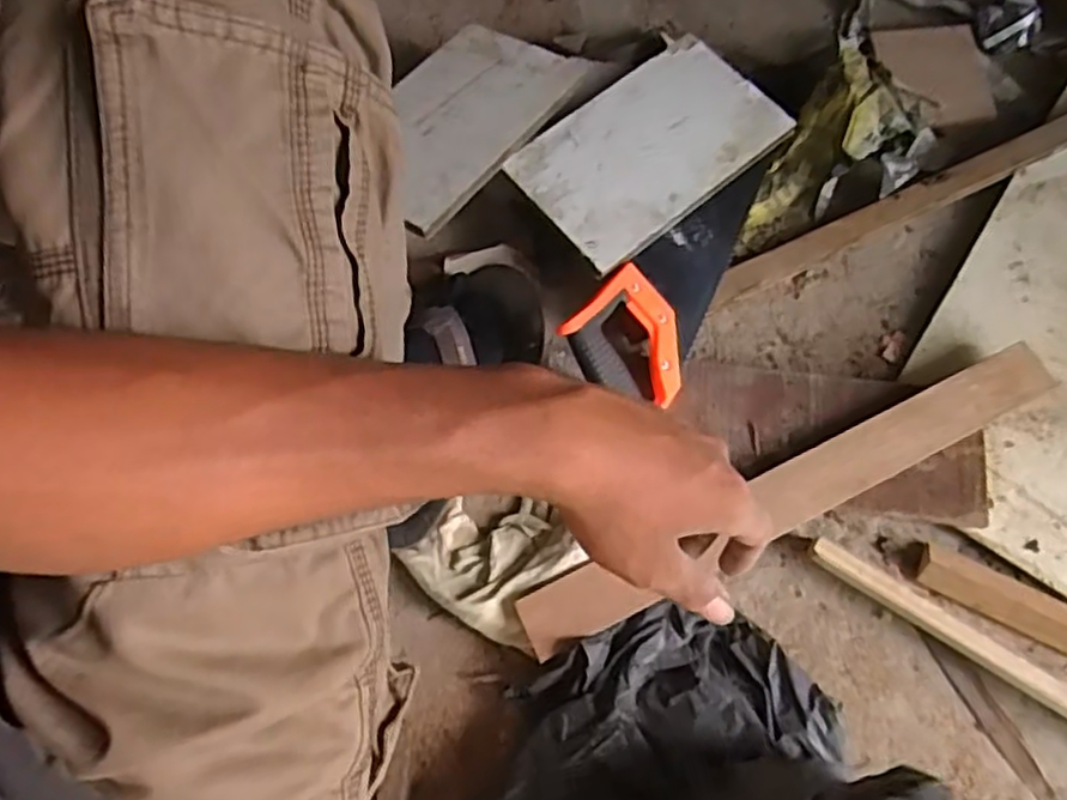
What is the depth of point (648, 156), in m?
0.764
